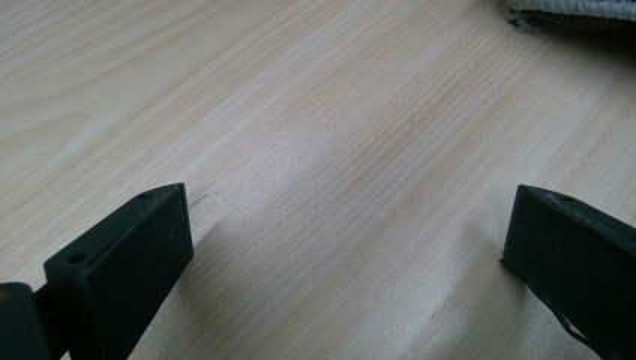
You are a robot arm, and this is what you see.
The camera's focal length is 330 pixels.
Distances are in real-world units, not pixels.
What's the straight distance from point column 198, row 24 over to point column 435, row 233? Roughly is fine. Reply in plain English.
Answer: Looks like 130 mm.
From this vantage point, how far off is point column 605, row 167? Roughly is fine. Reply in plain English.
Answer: Approximately 110 mm.
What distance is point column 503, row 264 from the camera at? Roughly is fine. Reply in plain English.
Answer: Looks like 96 mm.
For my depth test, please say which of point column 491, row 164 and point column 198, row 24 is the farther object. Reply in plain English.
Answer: Point column 198, row 24 is the farther one.
